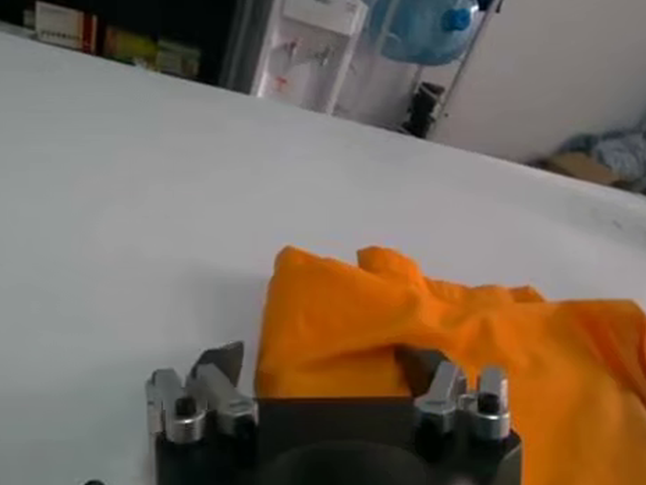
> Guess how far the T-shirt near (x=478, y=349) is from the lens. Answer in inches.
11.3
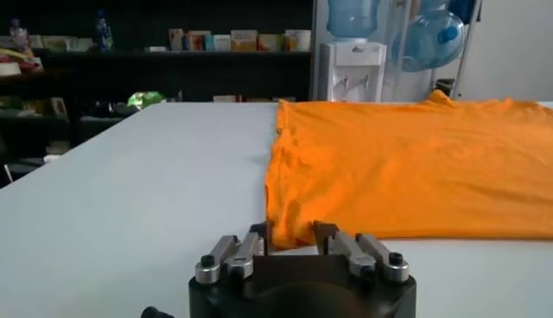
> Guess how far the shirt near (x=415, y=163) is from the lens. Answer in inches.
13.6
